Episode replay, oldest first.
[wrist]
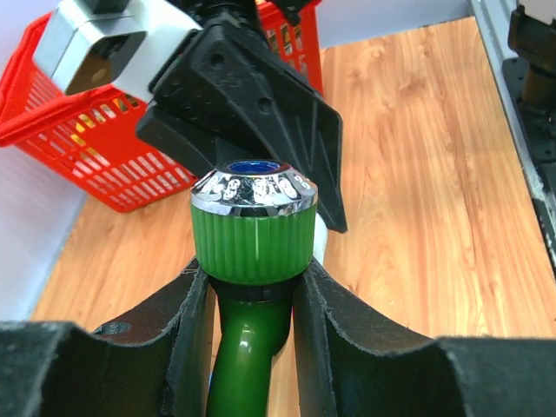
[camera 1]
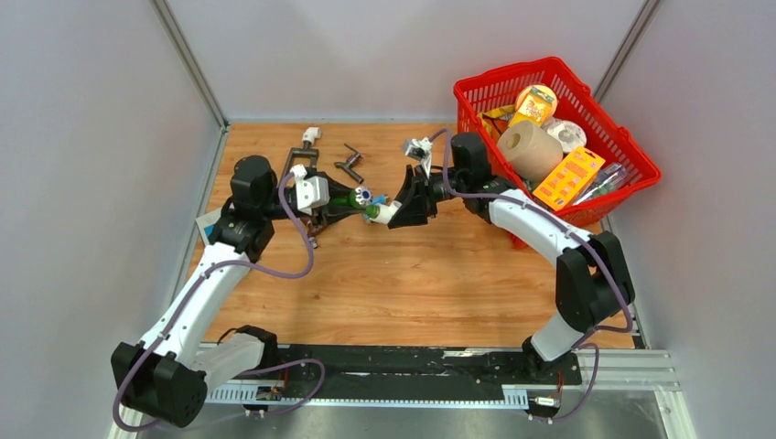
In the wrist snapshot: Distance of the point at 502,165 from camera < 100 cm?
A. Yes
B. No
A
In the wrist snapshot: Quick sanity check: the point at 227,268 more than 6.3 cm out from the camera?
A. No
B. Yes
B
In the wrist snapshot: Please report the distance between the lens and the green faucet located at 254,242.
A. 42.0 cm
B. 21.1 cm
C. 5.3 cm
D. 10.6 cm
D
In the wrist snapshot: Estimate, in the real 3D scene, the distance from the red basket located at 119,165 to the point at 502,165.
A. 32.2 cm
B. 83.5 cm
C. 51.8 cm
C
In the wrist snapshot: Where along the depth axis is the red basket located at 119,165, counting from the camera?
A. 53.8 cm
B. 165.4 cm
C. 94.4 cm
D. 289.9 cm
A
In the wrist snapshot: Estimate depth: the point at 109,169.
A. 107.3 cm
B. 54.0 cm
B
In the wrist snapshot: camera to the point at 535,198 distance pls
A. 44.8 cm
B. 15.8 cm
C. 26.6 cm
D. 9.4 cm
A
